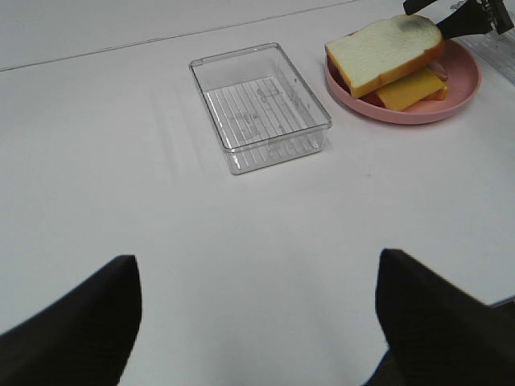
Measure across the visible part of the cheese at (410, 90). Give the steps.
Real size ≈ 3.8 cm
Endpoints: (404, 77), (416, 101)
Size in the image = √((416 − 404)² + (101 − 77)²) = 27 px
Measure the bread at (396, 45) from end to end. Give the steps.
Real size ≈ 13.8 cm
Endpoints: (339, 72), (437, 27)
Size in the image = √((437 − 339)² + (72 − 27)²) = 108 px
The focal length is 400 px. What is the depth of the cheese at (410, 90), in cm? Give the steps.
Depth = focal length × real size / size in the image = 400 × 3.8 / 27 = 56.3 cm
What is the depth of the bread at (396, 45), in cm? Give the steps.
Depth = focal length × real size / size in the image = 400 × 13.8 / 108 = 51.1 cm
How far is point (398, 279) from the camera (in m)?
0.105
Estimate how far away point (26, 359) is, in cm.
6.8
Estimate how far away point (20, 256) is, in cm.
41.1
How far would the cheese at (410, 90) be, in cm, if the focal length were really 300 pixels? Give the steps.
Depth = focal length × real size / size in the image = 300 × 3.8 / 27 = 42.2 cm
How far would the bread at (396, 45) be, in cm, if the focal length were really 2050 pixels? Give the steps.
Depth = focal length × real size / size in the image = 2050 × 13.8 / 108 = 261.9 cm
